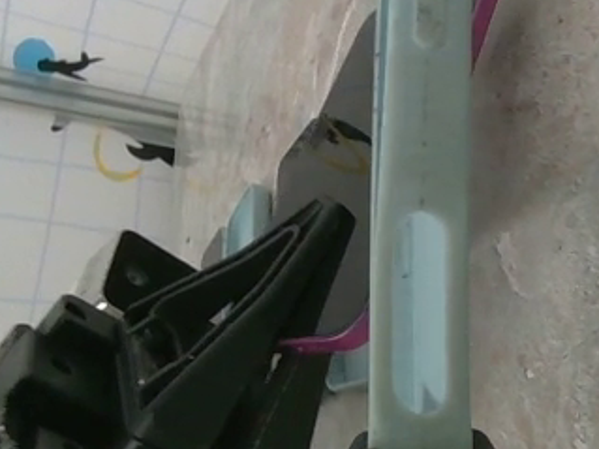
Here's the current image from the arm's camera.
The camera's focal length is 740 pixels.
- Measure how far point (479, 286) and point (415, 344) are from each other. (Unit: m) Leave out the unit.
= 0.178
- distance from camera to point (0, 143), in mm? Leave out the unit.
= 883
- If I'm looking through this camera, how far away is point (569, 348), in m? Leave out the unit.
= 0.200
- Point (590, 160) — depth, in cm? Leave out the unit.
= 20.2
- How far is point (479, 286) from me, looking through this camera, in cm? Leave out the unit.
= 24.8
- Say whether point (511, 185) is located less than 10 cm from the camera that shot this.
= Nope
